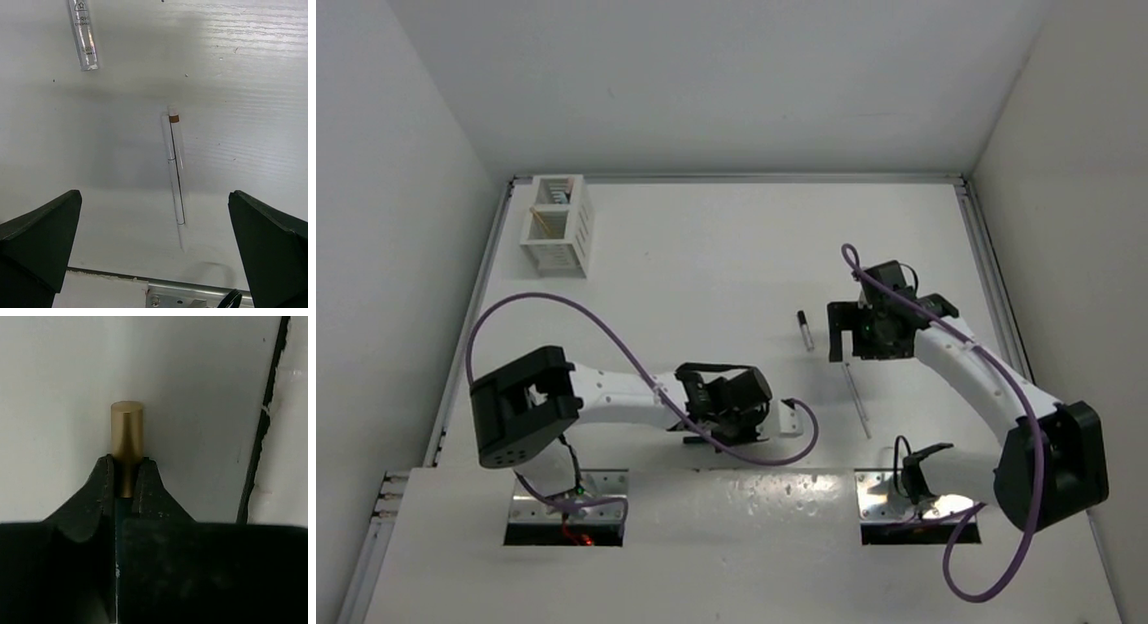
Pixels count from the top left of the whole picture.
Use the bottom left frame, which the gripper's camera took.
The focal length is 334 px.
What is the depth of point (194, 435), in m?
0.144
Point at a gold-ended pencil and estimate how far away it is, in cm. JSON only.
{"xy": [126, 431], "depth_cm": 13.4}
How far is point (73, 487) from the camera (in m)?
0.156
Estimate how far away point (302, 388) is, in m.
0.132
